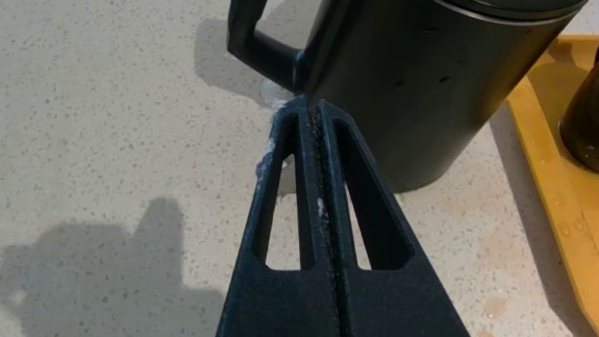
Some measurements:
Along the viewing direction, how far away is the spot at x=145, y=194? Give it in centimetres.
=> 34.3
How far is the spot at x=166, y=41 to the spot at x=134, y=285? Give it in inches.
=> 7.7
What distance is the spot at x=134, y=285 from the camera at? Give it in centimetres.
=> 31.8
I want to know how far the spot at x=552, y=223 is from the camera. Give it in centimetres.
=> 36.0
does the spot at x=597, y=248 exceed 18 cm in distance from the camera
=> yes
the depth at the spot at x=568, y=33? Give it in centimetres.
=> 47.6
